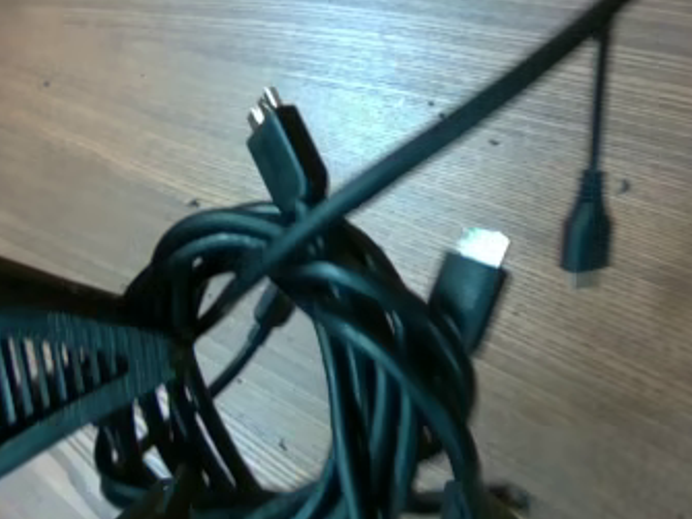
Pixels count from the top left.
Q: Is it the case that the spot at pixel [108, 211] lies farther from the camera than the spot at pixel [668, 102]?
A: Yes.
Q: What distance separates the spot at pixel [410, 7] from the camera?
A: 38.4 cm.
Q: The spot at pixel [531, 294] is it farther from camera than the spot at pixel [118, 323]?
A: Yes.
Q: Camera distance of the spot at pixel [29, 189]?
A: 57.4 cm.
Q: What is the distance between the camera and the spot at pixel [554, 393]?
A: 33.4 cm.
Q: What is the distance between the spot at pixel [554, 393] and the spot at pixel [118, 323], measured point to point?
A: 22.9 cm.
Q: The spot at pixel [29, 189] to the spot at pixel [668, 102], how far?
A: 49.8 cm.
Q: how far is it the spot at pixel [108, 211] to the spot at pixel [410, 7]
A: 28.0 cm.
